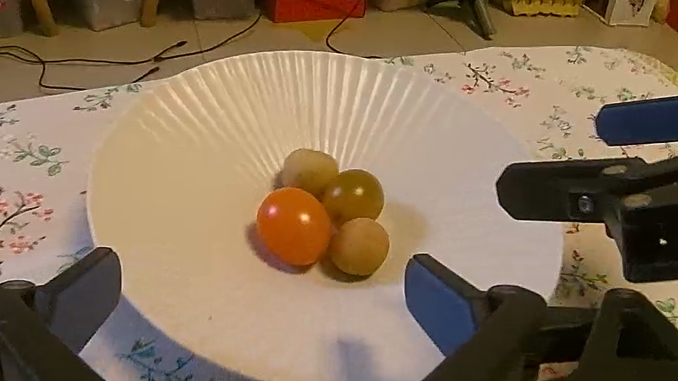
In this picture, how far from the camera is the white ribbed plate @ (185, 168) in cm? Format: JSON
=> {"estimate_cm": 25.5}
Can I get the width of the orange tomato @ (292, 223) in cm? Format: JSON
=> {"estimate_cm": 3.5}
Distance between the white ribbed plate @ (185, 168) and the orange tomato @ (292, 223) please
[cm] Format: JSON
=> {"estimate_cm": 6.3}
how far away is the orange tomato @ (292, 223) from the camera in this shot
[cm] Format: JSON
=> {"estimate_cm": 22.4}
